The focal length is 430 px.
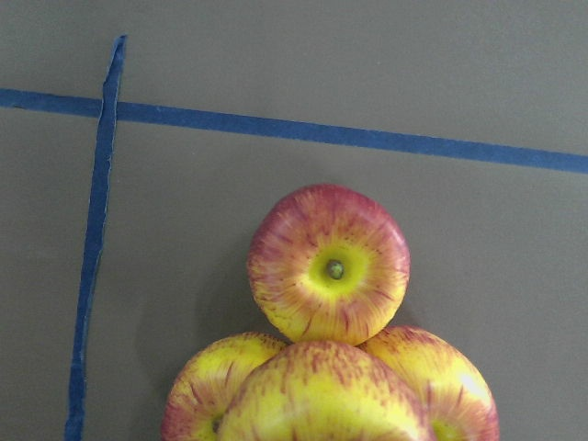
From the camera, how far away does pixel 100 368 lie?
226mm

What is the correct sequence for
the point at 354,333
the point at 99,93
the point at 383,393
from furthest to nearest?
the point at 99,93, the point at 354,333, the point at 383,393

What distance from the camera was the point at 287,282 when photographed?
6.62 inches

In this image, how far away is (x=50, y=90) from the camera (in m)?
0.226

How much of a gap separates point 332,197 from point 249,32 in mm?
116

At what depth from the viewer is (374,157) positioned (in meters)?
0.232

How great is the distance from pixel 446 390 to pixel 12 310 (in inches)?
8.55

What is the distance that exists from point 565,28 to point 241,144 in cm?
19.1

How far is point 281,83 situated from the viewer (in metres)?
0.230

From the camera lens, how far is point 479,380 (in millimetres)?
174

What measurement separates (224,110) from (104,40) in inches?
2.91

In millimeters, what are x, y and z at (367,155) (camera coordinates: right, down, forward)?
(40, -36, 231)

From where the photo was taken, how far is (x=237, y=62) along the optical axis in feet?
0.752

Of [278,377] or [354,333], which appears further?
[354,333]

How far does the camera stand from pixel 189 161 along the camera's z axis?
0.750ft

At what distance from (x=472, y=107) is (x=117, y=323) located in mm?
224

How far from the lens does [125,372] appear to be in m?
0.226

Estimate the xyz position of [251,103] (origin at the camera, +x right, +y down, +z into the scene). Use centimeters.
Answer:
(-2.3, -6.4, 22.9)

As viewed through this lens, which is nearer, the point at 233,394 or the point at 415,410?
the point at 415,410

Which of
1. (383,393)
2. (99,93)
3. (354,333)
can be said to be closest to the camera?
(383,393)

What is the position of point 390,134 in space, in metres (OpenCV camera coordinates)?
(0.052, -0.048, 0.232)

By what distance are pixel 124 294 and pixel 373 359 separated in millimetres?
140
